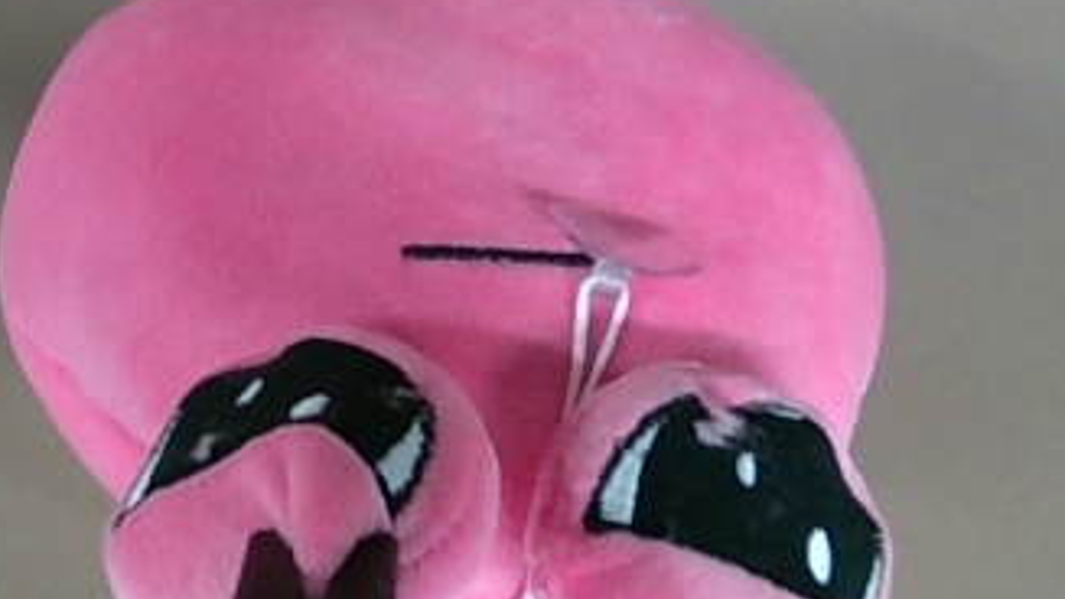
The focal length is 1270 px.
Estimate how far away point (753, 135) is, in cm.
27.0
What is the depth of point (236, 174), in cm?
23.9
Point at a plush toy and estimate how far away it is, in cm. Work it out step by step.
Location: (444, 242)
Opposite edges: (5, 229), (861, 397)
Size in pixels = √((861 - 5)² + (397 - 229)²) = 872 px
Real size ≈ 17.4 cm
Distance from the camera = focal length · real size / size in pixels = 1270 · 17.4 / 872 = 25.3 cm
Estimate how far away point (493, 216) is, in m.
0.236
